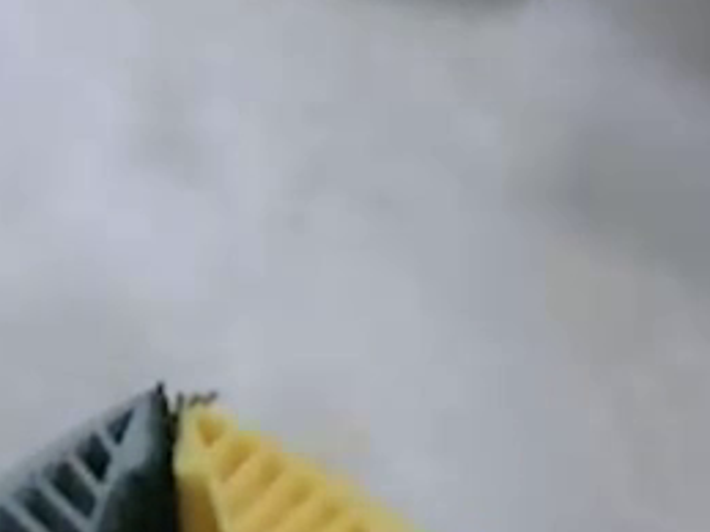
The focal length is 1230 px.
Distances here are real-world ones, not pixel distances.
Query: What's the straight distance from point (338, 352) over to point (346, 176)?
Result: About 2.4 cm.
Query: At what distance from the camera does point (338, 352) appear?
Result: About 16.1 cm.
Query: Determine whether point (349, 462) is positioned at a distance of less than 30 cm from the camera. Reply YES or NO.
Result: YES.
